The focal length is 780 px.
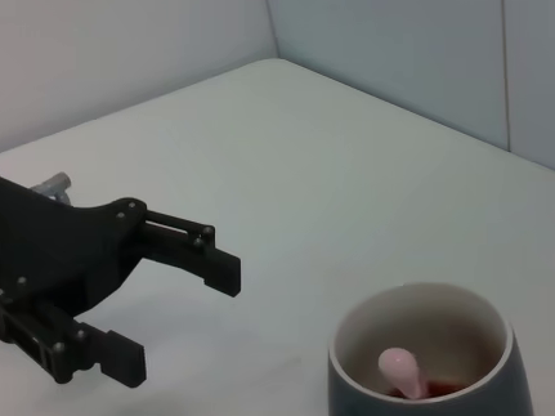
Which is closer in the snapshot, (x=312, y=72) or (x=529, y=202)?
(x=529, y=202)

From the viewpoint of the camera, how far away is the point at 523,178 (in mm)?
594

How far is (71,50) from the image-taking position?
2.729 feet

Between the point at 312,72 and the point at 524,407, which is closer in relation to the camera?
the point at 524,407

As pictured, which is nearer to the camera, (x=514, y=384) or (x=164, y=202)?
(x=514, y=384)

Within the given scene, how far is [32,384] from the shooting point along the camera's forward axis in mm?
498

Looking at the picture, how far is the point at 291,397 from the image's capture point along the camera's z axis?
17.43 inches

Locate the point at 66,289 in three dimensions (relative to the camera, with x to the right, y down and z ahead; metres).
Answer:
(-0.093, 0.036, 0.356)

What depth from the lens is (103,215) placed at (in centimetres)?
37.9

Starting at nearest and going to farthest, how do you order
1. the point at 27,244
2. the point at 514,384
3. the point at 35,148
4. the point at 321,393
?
the point at 514,384 → the point at 27,244 → the point at 321,393 → the point at 35,148

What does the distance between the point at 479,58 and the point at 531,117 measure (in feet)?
0.214

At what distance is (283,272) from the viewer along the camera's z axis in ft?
1.795

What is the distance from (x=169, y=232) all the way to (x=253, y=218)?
0.770ft

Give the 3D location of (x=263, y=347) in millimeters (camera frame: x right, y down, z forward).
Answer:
(-8, 85, 484)

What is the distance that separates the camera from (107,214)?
38.0 centimetres

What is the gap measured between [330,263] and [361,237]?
35mm

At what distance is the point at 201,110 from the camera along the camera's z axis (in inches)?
32.93

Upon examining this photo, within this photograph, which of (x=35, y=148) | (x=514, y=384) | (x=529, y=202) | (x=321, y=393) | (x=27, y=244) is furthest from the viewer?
(x=35, y=148)

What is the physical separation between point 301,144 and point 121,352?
0.402 meters

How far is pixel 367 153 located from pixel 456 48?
4.62 inches

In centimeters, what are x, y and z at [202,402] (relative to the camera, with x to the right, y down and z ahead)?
(-4.2, 11.1, 45.4)

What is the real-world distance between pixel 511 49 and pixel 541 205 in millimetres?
121

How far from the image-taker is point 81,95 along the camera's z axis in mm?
857
